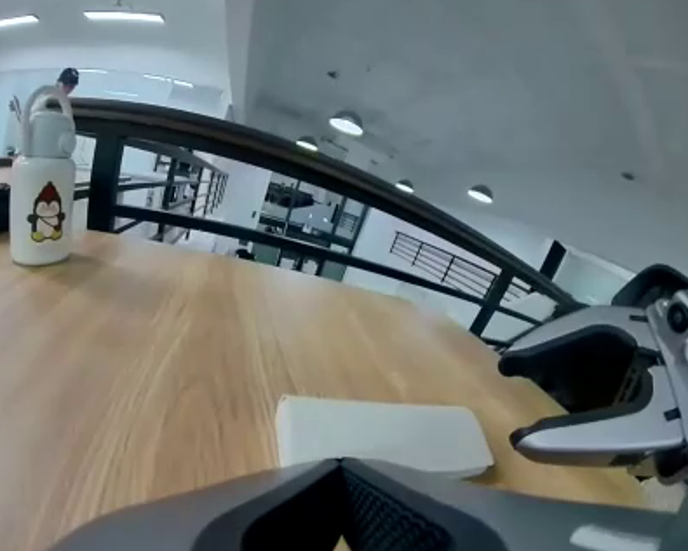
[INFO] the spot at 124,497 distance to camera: 0.074 m
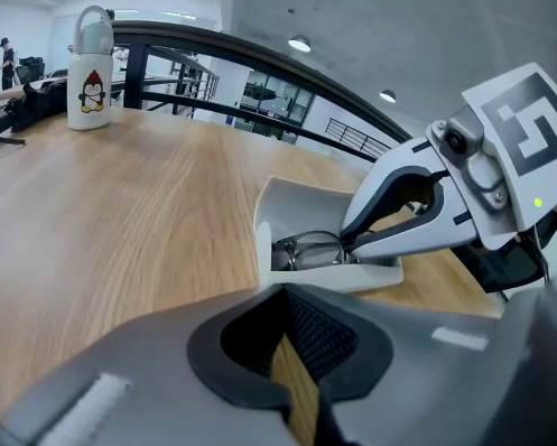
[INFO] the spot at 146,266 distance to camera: 0.103 m
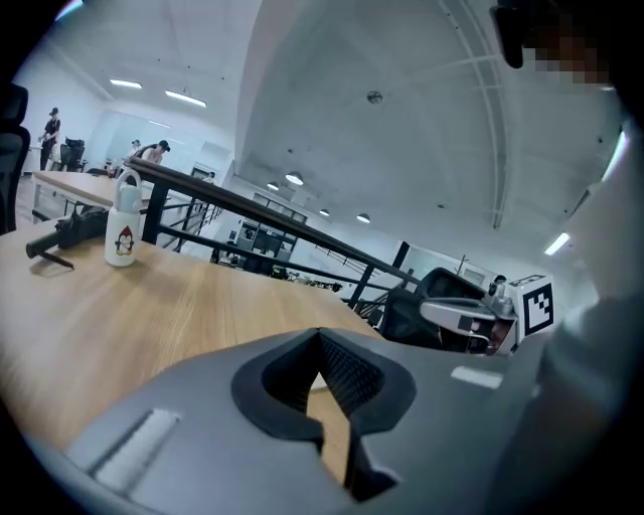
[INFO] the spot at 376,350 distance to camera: 0.062 m
